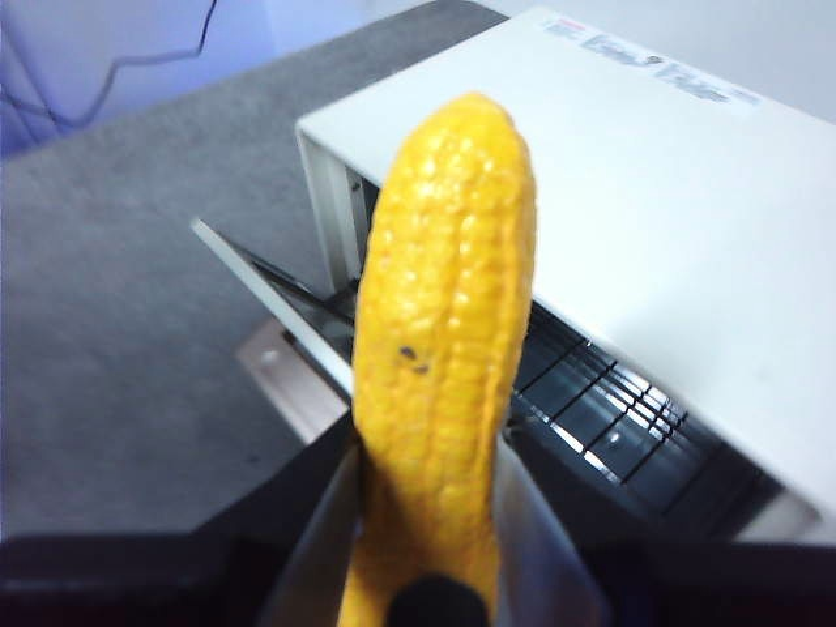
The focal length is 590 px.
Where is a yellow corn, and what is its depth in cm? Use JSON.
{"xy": [444, 301], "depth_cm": 10.2}
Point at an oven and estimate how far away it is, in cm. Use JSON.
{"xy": [653, 196], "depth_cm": 27.6}
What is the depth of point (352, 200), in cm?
35.6
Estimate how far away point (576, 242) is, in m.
0.26
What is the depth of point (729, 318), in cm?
22.7
